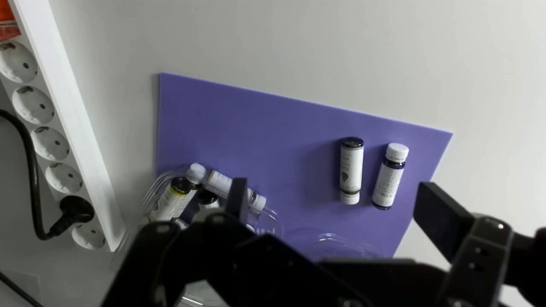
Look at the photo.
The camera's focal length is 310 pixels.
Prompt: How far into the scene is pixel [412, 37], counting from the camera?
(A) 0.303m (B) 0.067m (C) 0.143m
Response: A

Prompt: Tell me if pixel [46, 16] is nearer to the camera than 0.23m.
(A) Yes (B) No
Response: B

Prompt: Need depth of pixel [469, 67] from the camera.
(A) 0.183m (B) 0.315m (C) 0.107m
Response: B

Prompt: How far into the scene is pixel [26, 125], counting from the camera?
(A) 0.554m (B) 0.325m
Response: B

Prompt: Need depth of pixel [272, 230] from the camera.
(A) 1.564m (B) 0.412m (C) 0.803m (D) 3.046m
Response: B

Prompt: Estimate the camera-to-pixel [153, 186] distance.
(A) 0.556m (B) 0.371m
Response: B

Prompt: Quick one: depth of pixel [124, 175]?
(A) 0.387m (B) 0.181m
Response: A

